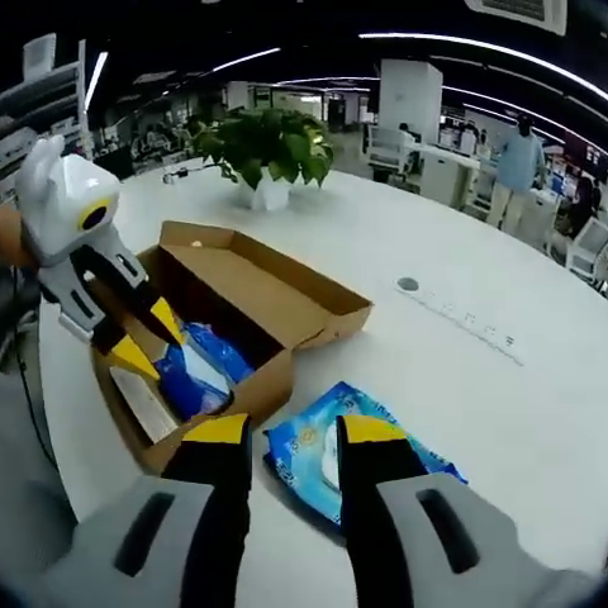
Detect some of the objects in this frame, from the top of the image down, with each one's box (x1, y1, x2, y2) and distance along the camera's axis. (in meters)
green potted plant: [194, 109, 333, 209], 0.555 m
white office chair: [367, 125, 410, 175], 2.641 m
white office chair: [464, 161, 497, 220], 2.207 m
brown cardboard box: [94, 222, 372, 472], 0.306 m
light blue plastic packet: [265, 383, 467, 526], 0.201 m

